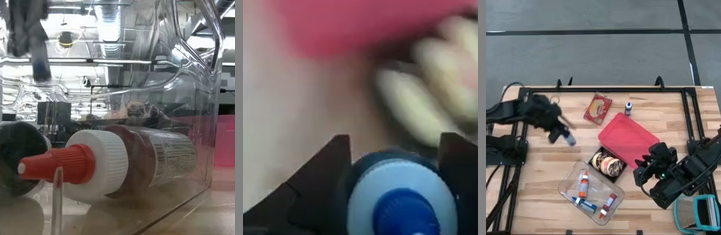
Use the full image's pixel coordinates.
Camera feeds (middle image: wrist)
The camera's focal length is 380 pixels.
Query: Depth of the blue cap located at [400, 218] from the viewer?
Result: 80 millimetres
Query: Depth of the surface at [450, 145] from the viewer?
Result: 98 millimetres
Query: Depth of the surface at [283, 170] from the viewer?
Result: 316 millimetres
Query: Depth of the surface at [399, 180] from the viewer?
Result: 86 millimetres
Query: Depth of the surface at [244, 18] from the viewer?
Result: 334 millimetres
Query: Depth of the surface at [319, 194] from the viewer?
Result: 71 millimetres
